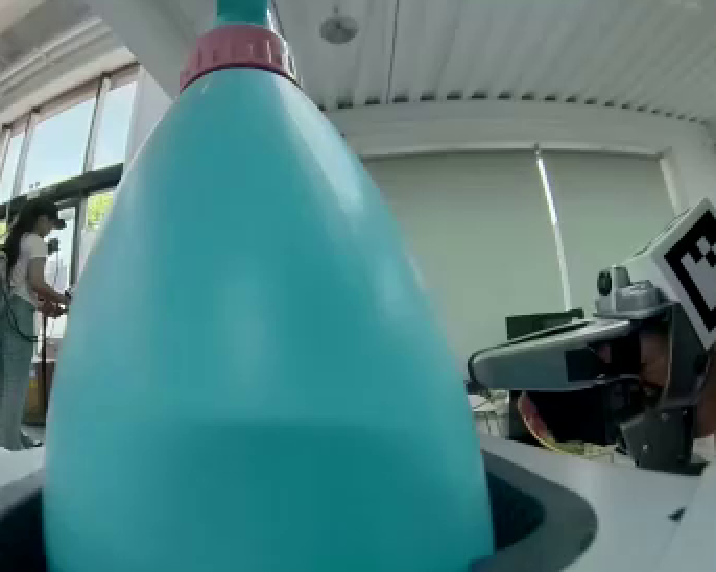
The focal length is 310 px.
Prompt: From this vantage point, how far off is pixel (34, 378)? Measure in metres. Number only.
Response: 1.76

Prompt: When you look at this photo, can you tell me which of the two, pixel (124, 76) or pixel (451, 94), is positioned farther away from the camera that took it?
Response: pixel (124, 76)

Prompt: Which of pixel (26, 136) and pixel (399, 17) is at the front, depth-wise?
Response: pixel (399, 17)

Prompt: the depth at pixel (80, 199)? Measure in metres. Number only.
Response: 2.81

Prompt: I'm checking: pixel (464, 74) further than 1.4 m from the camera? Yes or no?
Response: yes

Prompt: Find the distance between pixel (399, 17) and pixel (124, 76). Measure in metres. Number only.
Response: 3.95

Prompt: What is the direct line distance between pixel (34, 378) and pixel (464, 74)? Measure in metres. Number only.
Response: 4.42

